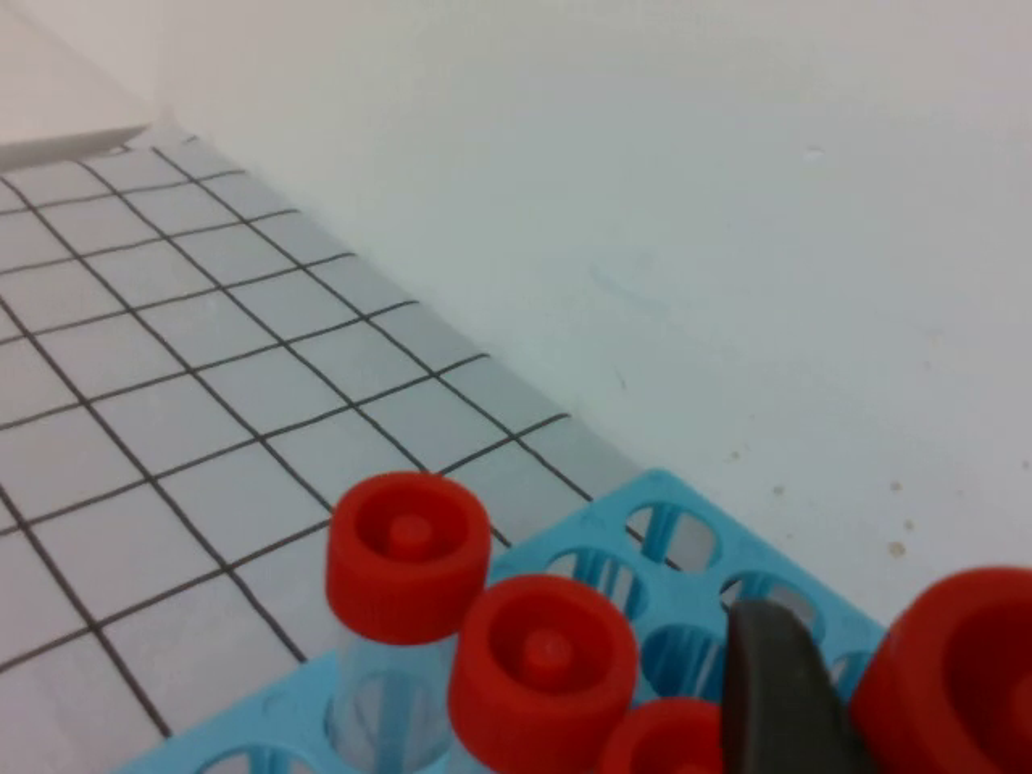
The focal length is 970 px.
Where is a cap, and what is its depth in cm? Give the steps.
Pixel: (410, 536)
Edges: (407, 473), (407, 644)
Size in the image = 644 − 473 = 171 px
Real size ≈ 3.1 cm
Distance = focal length × real size ÷ size in the image = 970 × 3.1 ÷ 171 = 17.6 cm
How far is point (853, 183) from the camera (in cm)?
26.0
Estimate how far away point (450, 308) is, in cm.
40.0
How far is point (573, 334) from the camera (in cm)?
35.1
